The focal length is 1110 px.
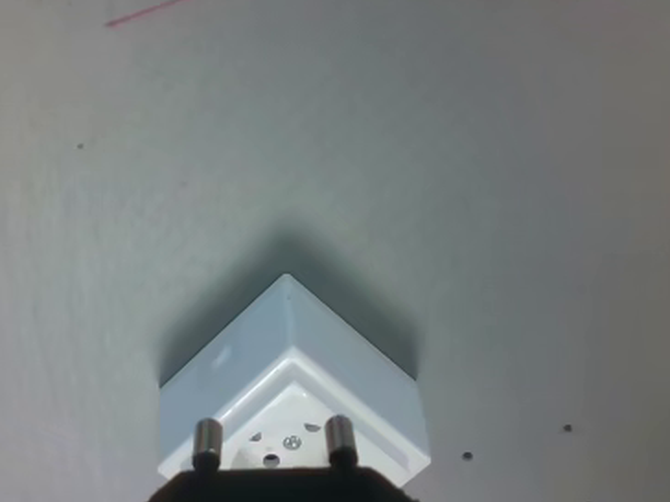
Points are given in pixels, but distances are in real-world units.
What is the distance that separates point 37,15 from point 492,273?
156 mm

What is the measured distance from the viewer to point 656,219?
36.3 cm

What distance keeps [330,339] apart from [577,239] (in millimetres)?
81

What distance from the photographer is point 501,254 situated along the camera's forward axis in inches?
14.41

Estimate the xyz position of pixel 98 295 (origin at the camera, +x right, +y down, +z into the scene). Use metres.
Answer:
(-0.074, 0.014, 0.365)

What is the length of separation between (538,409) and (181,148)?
0.489 feet

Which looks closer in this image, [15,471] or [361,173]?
[361,173]

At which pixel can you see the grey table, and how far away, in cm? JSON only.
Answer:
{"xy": [396, 105], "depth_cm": 34.0}

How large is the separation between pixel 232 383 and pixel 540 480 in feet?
0.420

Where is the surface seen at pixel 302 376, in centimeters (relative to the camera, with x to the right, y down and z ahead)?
(-0.9, 3.5, 33.1)

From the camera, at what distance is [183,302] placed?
14.47 inches

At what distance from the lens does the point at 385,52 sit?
332mm

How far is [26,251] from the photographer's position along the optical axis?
1.171 ft

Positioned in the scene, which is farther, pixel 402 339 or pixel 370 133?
pixel 402 339

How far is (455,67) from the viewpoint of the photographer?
336 mm

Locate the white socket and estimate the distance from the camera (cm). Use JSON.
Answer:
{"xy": [295, 370], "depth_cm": 33.0}

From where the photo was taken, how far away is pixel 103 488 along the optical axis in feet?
1.321

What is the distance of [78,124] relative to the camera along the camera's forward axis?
0.338m
